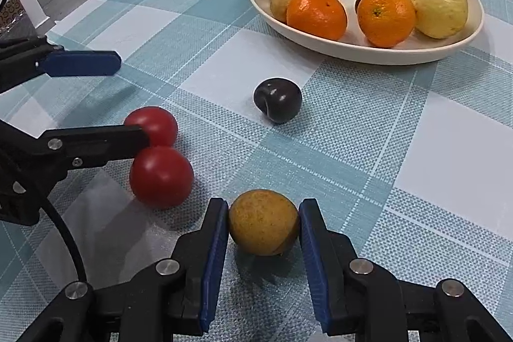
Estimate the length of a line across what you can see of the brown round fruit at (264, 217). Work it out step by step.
True size ≈ 2.7 cm
Opposite edges: (264, 189), (264, 257)
Size in pixels = 257 − 189 = 68 px
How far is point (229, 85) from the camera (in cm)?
20.9
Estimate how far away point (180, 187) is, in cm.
14.4
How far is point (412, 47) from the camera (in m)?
0.205
